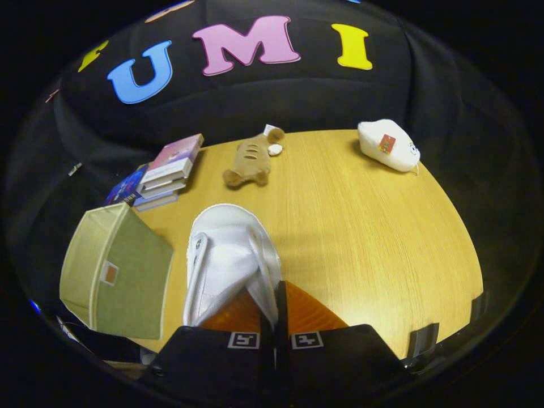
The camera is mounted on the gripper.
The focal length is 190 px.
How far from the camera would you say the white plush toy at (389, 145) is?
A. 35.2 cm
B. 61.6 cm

A

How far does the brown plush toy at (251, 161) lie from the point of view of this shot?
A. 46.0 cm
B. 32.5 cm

A

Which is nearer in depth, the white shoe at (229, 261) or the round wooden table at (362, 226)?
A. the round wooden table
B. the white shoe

B

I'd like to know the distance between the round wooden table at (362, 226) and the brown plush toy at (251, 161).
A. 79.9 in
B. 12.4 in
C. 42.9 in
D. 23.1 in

B

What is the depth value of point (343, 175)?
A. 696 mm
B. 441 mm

B

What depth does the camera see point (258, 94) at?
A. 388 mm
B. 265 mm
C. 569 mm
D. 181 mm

C

